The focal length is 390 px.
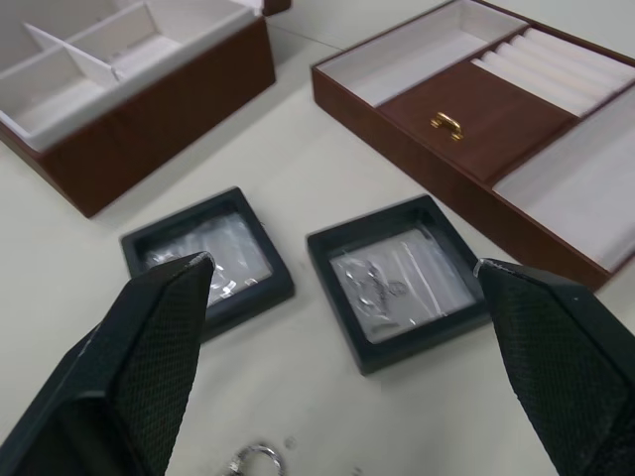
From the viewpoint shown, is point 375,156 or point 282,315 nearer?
point 282,315

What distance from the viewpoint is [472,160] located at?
0.654 ft

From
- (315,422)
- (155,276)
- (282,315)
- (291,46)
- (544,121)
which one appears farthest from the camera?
(291,46)

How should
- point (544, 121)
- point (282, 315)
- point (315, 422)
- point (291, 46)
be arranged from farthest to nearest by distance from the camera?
point (291, 46)
point (544, 121)
point (282, 315)
point (315, 422)

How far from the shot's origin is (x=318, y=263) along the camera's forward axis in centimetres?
18.0

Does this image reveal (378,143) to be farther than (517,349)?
Yes

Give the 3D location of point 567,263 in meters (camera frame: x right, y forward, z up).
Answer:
(0.108, 0.167, -0.011)

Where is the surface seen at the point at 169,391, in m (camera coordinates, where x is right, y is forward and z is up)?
(-0.027, 0.071, -0.028)

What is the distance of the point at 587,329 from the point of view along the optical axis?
6.4 centimetres

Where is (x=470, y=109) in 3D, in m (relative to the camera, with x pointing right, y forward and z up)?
(0.089, 0.225, 0.075)

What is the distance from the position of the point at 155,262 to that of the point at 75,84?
0.660 ft

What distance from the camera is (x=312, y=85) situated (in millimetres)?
268

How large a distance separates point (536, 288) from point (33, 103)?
1.176ft

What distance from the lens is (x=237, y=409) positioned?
156 millimetres

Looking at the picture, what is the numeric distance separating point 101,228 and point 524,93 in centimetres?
26.4

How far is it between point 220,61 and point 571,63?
0.716 ft

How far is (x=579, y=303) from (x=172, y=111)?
23.5cm

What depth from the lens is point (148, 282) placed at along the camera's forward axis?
0.238ft

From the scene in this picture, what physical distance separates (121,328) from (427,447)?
0.407 ft

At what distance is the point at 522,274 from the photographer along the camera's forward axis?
0.276 ft

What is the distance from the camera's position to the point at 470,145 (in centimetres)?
20.6

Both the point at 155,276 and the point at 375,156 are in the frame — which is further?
the point at 375,156

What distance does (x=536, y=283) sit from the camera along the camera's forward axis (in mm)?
78
